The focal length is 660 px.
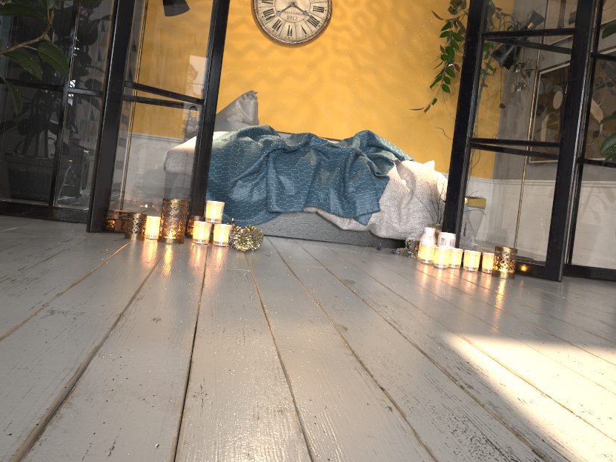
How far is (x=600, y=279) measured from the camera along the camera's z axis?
360cm

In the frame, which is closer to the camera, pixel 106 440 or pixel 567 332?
pixel 106 440

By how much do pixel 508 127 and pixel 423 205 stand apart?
74cm

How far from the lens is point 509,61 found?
3.27 meters

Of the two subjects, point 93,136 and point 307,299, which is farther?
point 93,136

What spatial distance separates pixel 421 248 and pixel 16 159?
6.62ft

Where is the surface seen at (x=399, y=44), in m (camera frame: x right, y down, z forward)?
(0.85, -1.74, 6.02)

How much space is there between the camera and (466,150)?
11.2 feet

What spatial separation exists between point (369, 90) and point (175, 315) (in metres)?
4.88

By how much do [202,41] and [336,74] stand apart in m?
3.00

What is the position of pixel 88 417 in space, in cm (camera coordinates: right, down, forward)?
(-27, 23, 85)

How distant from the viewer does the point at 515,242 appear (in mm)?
3242

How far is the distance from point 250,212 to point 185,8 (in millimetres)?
1205

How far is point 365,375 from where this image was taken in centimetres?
117

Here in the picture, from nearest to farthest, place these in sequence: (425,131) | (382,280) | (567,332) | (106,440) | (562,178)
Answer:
(106,440), (567,332), (382,280), (562,178), (425,131)

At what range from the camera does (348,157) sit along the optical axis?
12.8 feet

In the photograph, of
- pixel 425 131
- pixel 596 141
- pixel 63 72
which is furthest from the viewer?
pixel 425 131

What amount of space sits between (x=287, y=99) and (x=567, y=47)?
10.5ft

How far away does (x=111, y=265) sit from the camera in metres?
2.04

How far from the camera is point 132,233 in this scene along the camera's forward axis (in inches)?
113

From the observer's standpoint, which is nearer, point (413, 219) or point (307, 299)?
point (307, 299)

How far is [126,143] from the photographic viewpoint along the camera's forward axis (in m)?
2.86

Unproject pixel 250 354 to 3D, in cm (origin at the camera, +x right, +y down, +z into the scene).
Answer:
(-11, 22, 122)
